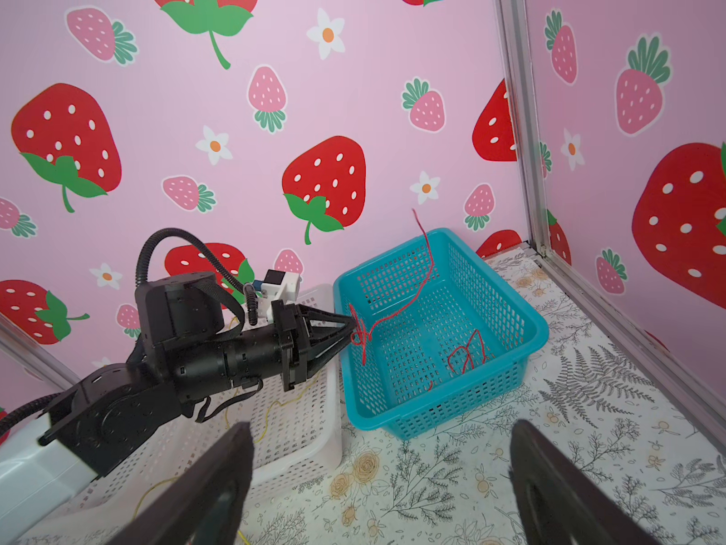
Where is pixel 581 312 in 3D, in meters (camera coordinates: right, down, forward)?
(0.344, 0.059, 0.456)

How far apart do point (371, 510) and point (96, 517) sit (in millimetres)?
361

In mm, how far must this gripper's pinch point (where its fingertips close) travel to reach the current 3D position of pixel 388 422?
275

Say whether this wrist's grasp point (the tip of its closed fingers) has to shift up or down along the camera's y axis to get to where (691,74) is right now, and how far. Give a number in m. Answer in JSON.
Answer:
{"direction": "up", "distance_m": 0.209}

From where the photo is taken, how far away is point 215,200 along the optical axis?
0.635m

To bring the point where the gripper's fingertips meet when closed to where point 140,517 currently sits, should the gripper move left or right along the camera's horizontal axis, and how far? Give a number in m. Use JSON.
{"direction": "left", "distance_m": 0.050}

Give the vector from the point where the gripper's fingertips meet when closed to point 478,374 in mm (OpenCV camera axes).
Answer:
(126, 59, 242)

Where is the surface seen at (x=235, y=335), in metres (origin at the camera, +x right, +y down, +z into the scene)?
(-0.141, 0.066, 0.351)

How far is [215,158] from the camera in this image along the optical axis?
0.596 m

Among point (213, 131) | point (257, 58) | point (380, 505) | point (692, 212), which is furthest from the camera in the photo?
point (213, 131)

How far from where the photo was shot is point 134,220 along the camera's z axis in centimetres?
65.3

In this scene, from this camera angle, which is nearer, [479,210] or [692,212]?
[692,212]

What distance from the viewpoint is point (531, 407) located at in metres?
0.387

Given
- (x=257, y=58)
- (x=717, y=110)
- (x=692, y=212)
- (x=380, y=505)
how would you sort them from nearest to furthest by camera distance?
(x=717, y=110)
(x=692, y=212)
(x=380, y=505)
(x=257, y=58)

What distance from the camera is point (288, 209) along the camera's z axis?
64.4 centimetres

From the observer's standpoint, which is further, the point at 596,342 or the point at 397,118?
the point at 397,118

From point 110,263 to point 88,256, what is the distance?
4.0cm

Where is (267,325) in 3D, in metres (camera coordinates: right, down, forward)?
(-0.112, 0.058, 0.369)

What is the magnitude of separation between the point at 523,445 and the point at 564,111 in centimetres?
51.3

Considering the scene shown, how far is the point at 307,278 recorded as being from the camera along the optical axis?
72.2 cm

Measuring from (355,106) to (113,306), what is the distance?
69.9 cm

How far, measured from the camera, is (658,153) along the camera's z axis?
0.991 ft

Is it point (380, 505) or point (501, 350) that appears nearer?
point (380, 505)

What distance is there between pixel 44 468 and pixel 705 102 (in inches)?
23.40

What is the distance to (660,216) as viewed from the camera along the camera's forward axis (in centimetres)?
32.8

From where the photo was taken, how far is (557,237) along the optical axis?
603 mm

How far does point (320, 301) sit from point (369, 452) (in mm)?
297
